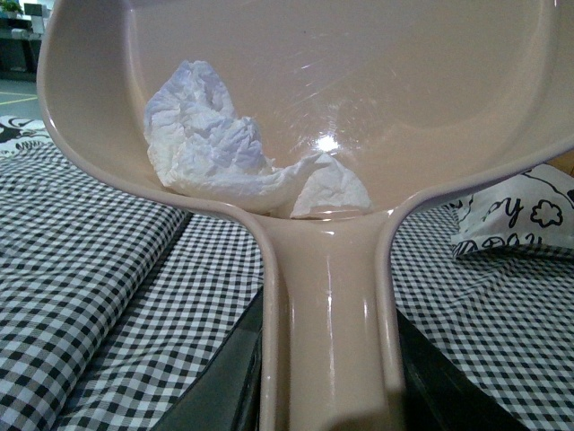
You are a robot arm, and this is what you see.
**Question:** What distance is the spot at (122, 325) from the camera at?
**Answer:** about 53.8 cm

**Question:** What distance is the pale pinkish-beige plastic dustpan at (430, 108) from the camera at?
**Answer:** about 16.1 cm

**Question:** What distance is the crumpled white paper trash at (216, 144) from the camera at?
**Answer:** about 12.3 cm

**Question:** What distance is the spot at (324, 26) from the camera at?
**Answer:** about 17.5 cm

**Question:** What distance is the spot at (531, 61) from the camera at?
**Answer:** about 15.4 cm

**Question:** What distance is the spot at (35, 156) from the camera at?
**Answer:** about 88.2 cm

